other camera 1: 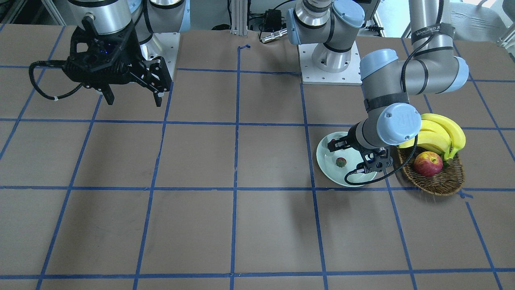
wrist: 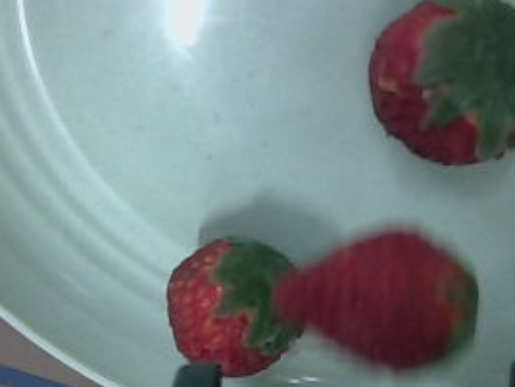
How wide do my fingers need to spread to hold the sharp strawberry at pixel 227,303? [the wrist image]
2.4 cm
